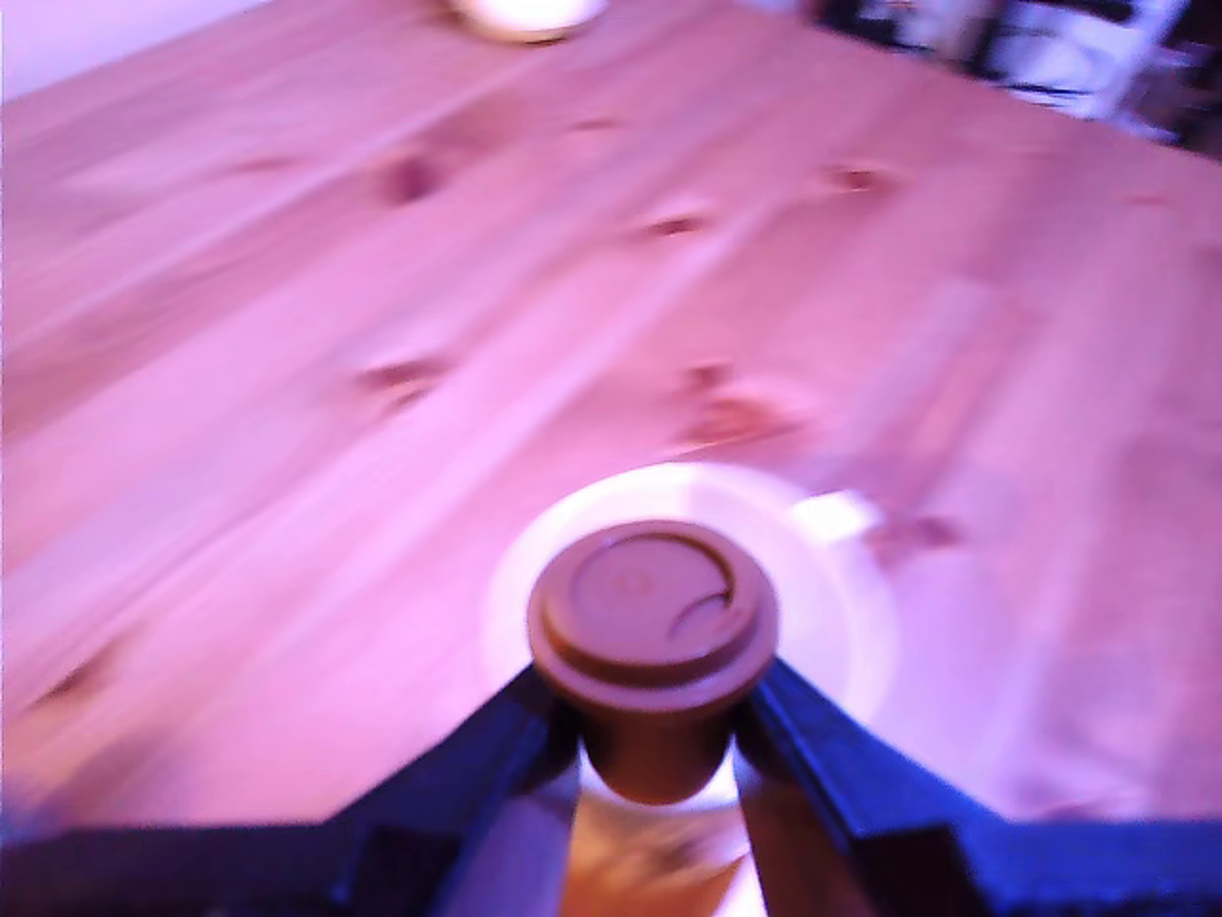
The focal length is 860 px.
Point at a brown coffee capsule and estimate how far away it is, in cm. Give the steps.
Pixel: (652, 619)
Edges: (573, 702), (771, 590)
Apparent size = √((771 - 573)² + (702 - 590)²) = 227 px
Real size ≈ 2.7 cm
Distance from the camera = focal length × real size / apparent size = 860 × 2.7 / 227 = 10.2 cm
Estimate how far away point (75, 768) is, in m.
0.239
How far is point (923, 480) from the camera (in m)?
0.325
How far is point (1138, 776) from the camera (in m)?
0.255
